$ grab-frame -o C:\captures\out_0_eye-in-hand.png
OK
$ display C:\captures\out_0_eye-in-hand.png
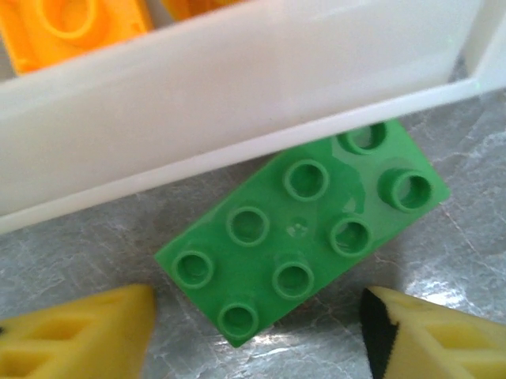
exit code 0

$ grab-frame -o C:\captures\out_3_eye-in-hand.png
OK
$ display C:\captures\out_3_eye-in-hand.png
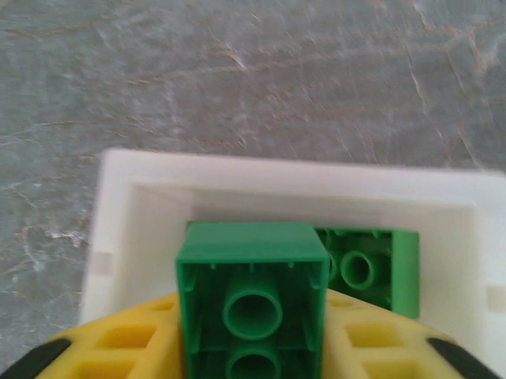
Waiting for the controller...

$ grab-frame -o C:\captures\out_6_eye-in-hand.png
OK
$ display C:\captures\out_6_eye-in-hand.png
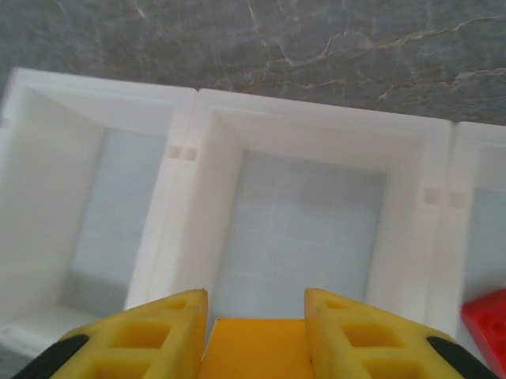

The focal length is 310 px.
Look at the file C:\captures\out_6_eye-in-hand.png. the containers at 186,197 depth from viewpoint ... 5.9 inches
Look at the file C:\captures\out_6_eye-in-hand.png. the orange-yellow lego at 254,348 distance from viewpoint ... 3.6 inches
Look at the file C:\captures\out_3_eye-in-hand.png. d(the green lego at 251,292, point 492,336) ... 2.7 inches
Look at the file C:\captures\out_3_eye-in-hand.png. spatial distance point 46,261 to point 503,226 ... 8.1 inches
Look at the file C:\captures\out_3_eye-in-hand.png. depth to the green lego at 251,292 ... 2.6 inches
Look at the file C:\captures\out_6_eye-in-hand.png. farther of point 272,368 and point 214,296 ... point 214,296
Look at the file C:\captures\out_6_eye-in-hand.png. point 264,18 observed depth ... 9.7 inches
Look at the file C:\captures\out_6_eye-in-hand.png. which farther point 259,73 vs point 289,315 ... point 259,73
